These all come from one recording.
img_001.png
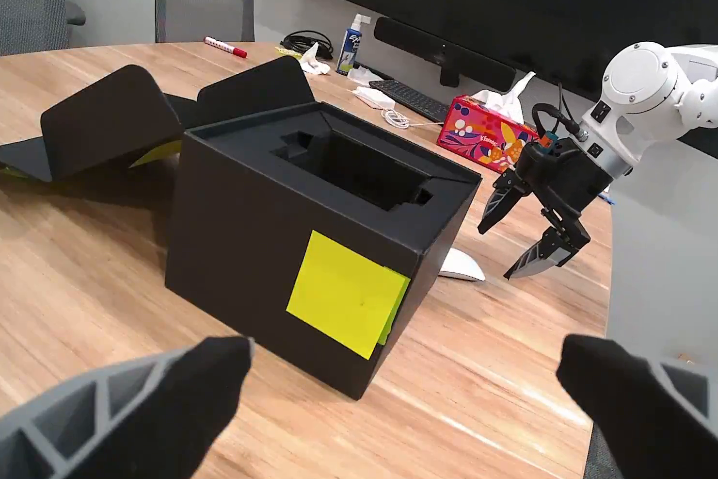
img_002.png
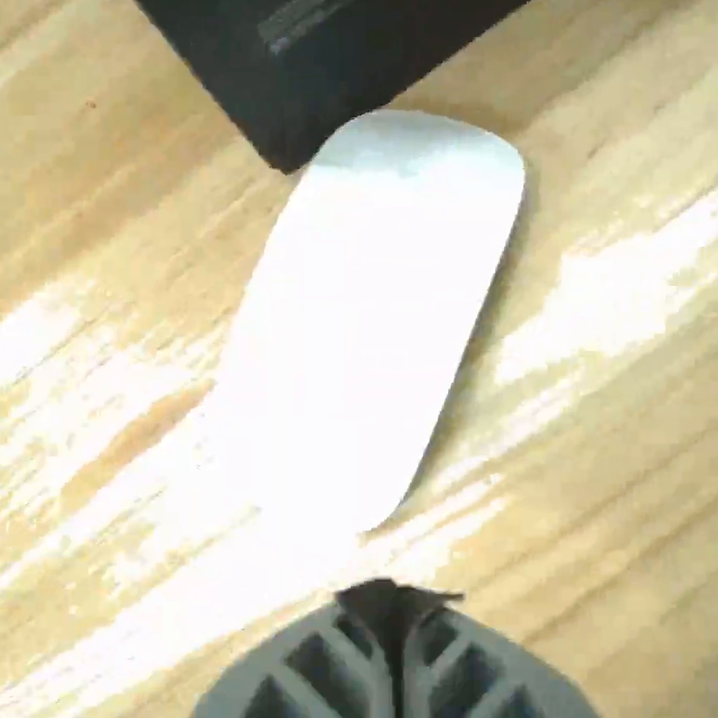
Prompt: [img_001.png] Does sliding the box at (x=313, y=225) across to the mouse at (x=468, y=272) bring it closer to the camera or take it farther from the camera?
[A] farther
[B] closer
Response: A

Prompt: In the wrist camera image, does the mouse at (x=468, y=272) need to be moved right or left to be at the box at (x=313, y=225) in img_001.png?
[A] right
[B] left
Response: B

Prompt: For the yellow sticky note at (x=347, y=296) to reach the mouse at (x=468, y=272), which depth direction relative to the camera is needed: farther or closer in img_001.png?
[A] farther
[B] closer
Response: A

